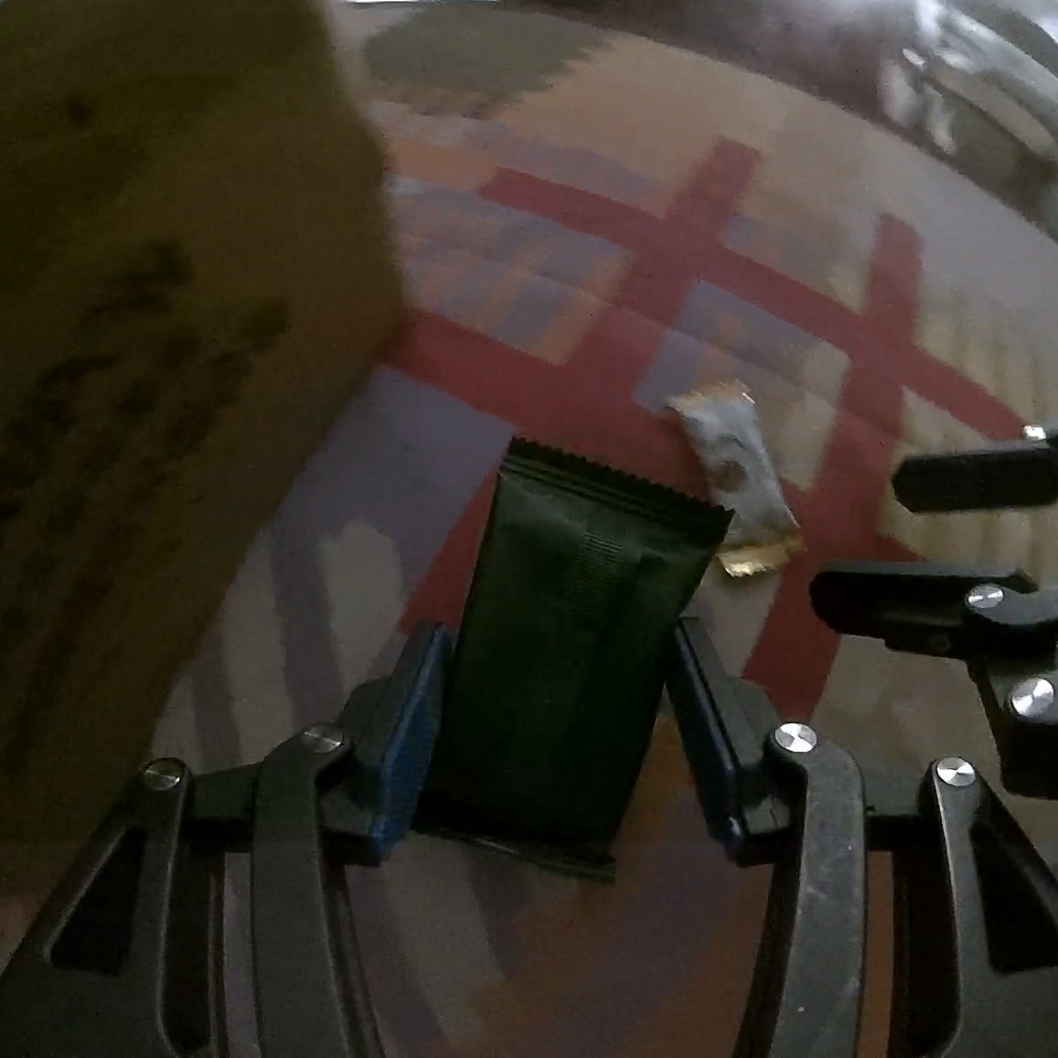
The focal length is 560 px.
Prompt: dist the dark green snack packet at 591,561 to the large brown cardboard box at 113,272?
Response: approximately 11.5 centimetres

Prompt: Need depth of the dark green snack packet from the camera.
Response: approximately 12.1 centimetres

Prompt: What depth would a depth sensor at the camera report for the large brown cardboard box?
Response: approximately 7.3 centimetres

